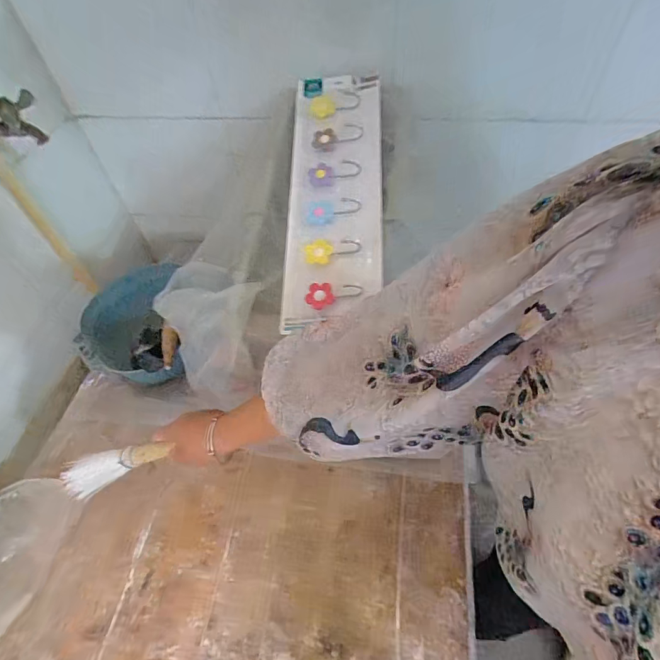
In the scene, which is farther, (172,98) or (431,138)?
(172,98)

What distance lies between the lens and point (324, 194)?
597 millimetres

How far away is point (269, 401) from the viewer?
431mm

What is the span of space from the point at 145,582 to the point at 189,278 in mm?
449

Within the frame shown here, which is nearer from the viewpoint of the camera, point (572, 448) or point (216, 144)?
point (572, 448)

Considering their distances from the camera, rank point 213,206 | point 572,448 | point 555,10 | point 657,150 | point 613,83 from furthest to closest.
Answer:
point 213,206 → point 613,83 → point 555,10 → point 572,448 → point 657,150

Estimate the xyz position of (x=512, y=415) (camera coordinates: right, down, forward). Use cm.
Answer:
(12.5, 5.9, 27.4)

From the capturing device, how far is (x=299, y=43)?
0.64 metres

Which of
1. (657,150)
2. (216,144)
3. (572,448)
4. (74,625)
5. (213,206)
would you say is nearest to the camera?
(657,150)

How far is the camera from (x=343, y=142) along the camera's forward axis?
0.64 m

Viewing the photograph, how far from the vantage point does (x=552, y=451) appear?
27.3 cm

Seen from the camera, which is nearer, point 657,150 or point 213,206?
point 657,150

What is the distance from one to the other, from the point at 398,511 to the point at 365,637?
0.550 ft

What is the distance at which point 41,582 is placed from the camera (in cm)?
61.3

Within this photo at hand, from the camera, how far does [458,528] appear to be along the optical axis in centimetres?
60.5

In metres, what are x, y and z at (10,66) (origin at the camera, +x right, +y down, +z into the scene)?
(-0.623, -0.513, 0.783)

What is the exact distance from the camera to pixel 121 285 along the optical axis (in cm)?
85.6

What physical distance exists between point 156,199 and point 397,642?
106.4cm

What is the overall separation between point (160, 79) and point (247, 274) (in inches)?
26.53

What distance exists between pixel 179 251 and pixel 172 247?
0.02 m

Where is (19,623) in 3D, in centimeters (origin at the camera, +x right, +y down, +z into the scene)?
(-44.8, 42.4, 58.0)

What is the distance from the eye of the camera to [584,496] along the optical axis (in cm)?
24.1

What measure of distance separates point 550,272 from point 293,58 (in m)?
0.70
